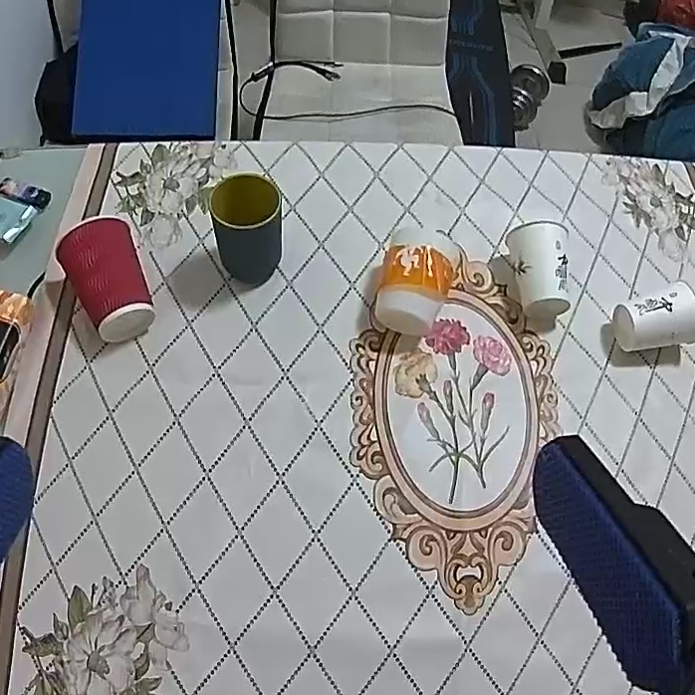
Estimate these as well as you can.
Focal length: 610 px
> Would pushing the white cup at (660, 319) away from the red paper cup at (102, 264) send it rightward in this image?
Yes.
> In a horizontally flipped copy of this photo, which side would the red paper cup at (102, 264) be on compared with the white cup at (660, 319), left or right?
Right.
